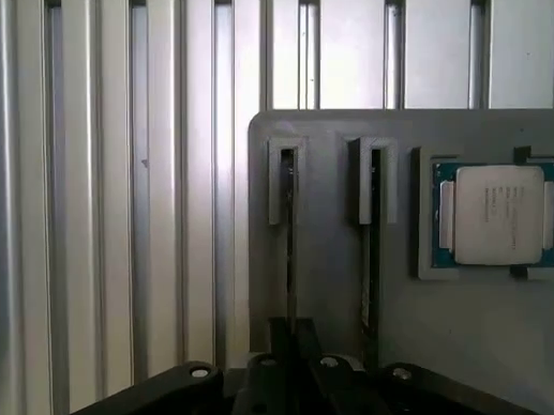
Along the camera's viewing axis, the flat grey holder plate @ [474, 335] is 195 millimetres out.
The distance from the camera to the ribbed metal desk @ [108, 206] comes out to 199 millimetres.
Seen from the camera, the silver-topped processor chip @ [494, 214] lies at a depth of 179 millimetres.
In camera coordinates, the ram @ [289, 250] has a depth of 188 millimetres.
In camera coordinates, pixel [490, 183] has a depth of 178 millimetres.
The distance from the camera to pixel [205, 294] is 202 millimetres.
In this image, the depth of pixel [297, 309] is roughly 191 millimetres.
The 3D distance between the ram @ [289, 250] and the flat grey holder plate @ [474, 335] comes to 92 millimetres.
